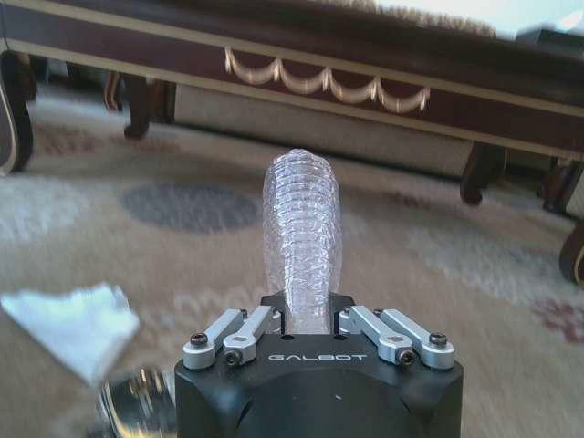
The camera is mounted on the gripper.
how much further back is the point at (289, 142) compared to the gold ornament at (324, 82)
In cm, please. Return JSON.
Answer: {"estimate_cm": 118.5}
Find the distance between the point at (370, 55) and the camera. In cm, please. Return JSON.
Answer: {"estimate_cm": 75.1}
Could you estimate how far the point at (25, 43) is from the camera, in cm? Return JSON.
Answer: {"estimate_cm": 79.3}
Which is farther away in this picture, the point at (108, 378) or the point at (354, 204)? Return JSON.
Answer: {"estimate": "point at (354, 204)"}
